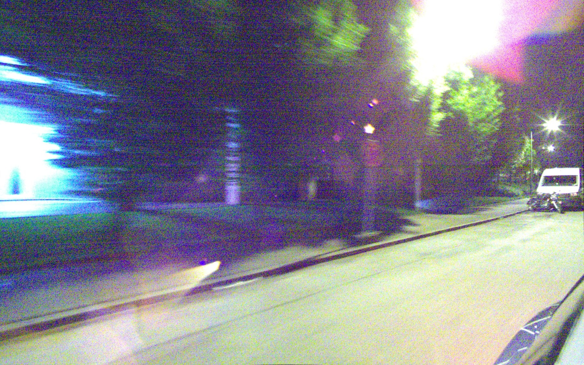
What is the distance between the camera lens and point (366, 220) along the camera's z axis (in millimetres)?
11227

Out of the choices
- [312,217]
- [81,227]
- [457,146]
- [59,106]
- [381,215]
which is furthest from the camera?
[457,146]

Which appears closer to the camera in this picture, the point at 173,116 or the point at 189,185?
the point at 173,116

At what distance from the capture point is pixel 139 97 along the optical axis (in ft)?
17.9

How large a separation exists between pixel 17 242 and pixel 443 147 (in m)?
15.5

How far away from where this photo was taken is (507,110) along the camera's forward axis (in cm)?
1975

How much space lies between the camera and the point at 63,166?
5761mm

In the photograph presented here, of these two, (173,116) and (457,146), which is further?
(457,146)

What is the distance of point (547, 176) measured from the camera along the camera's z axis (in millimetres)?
19363

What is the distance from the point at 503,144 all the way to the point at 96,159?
76.9ft

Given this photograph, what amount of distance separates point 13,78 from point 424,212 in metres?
14.6

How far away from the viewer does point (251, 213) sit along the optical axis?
10482 millimetres

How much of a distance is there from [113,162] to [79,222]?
3443mm

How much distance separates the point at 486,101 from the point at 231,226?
16.4 m

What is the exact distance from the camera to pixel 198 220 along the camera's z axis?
931 cm

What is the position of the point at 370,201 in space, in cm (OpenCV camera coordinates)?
(443, 118, 1633)

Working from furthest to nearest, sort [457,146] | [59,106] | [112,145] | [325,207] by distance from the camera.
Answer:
[457,146] → [325,207] → [112,145] → [59,106]

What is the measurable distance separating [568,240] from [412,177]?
8.84 m

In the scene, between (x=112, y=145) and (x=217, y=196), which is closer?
(x=112, y=145)

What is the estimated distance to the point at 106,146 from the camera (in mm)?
5882

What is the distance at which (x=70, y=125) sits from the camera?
18.1 feet

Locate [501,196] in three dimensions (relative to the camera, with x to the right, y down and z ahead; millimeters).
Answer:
(18517, 1408, 26185)

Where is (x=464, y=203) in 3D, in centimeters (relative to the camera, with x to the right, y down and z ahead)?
(1077, 144, 1847)
